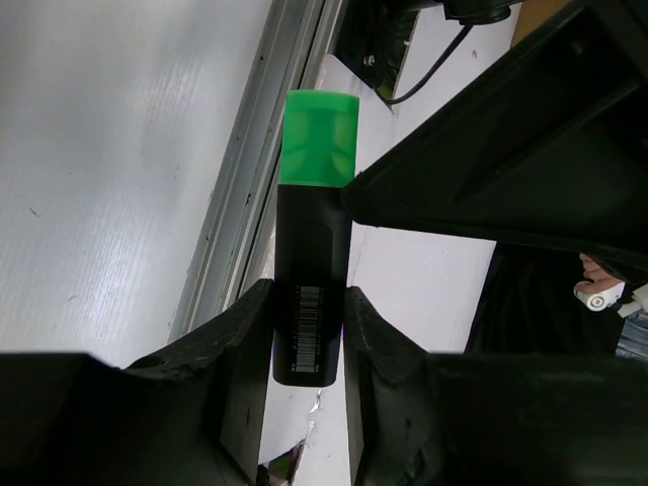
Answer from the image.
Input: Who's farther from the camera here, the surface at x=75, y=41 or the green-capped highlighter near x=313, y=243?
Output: the surface at x=75, y=41
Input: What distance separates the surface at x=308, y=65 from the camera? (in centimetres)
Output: 36.2 centimeters
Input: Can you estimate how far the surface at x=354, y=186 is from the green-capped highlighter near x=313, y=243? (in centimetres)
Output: 2.7 centimeters
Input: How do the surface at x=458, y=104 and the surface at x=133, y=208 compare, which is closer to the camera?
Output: the surface at x=458, y=104
